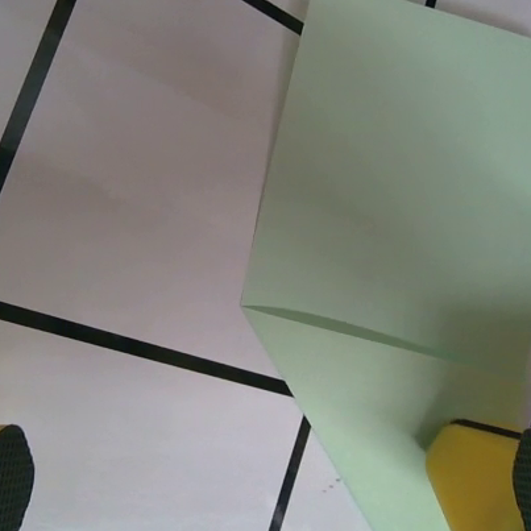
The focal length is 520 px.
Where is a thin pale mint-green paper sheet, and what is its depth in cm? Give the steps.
Position in the image: (435, 133)
Opposite edges: (340, 473), (466, 20)
Size in pixels = √((466 - 340)² + (473 - 20)²) = 470 px
Actual size ≈ 15.6 cm
Distance = focal length × actual size / size in pixels = 520 × 15.6 / 470 = 17.3 cm
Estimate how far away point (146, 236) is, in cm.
13.3
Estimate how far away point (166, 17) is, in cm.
13.4
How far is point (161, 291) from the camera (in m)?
0.135
